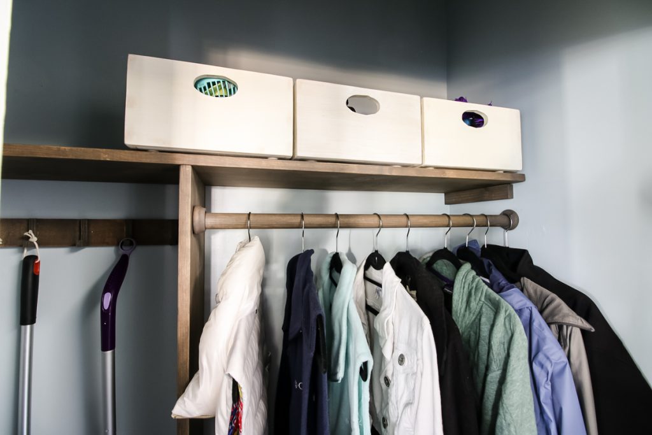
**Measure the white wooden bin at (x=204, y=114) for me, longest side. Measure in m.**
0.346 meters

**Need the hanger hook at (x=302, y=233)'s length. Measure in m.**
0.097 meters

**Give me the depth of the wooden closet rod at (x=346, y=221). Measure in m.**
0.945 meters

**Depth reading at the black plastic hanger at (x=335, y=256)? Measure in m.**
0.966 meters

